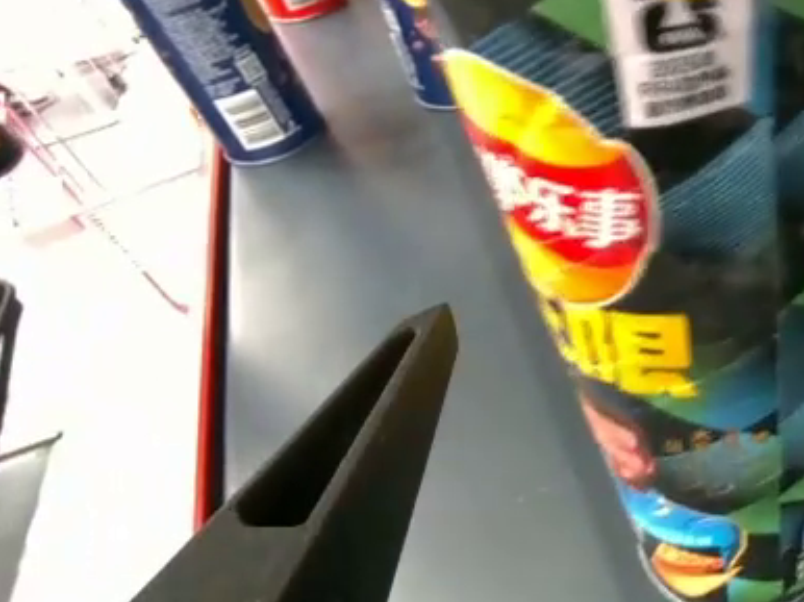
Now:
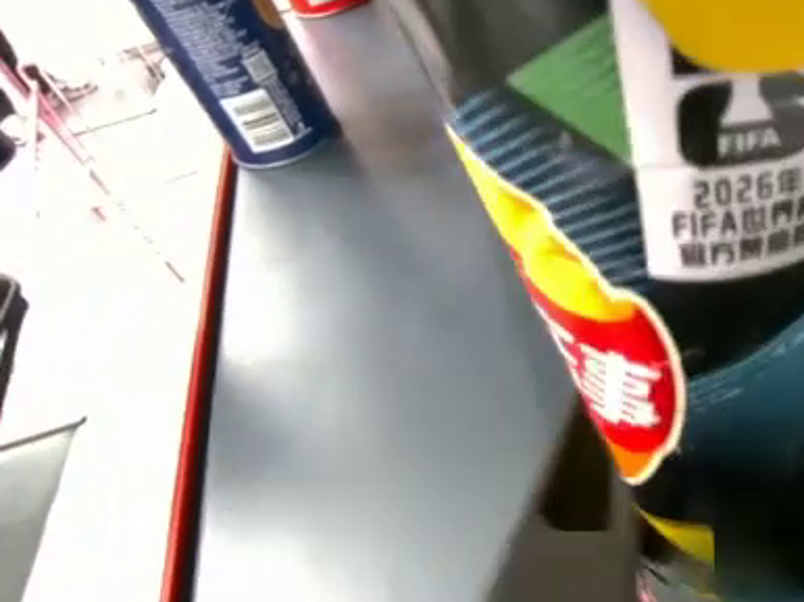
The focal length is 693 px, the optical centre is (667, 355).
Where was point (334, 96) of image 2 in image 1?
[319, 96]
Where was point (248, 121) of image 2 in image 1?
[241, 120]
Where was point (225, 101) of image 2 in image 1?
[219, 101]
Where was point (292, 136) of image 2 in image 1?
[283, 133]
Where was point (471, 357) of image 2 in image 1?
[464, 326]
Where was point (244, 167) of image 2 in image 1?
[236, 165]
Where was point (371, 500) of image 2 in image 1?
hidden
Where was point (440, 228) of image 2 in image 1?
[428, 213]
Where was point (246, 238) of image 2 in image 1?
[243, 230]
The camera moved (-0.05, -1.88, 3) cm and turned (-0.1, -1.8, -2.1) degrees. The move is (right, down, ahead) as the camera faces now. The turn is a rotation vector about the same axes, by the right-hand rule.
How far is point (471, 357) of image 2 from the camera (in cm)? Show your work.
Match in image 1: (464, 326)
Lens distortion: small
Without the rotation = (464, 326) rotated by (0.1, 1.8, 2.1) degrees = (489, 318)
Disparity in y = 318 - 357 = -39 px
Pixels from centre = 318 - 355 = -37 px
Depth = (focal length · move down - pixels from centre · move ahead) / disparity = (693 · (-1.88) - (-37) · 3) / (-39) = (-1302.84 - (-111)) / (-39) = -1191.84 / (-39) = 30.6 cm
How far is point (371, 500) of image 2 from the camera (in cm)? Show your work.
Match in image 1: hidden, so can't triangulate
Estimated depth ≈ 26.0 cm
